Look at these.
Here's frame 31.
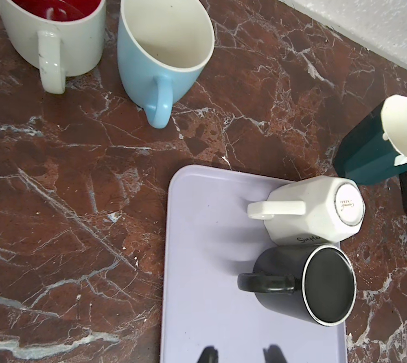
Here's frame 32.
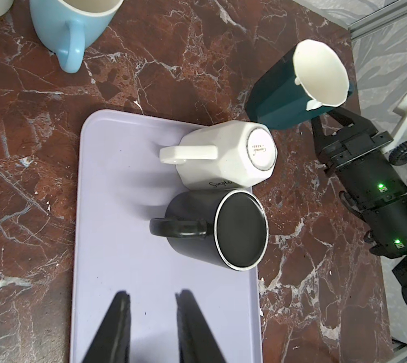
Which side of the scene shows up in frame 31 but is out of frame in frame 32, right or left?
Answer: left
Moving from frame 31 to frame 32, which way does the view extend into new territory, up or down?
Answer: down
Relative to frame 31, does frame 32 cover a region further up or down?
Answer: down
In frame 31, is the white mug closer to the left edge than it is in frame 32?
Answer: no
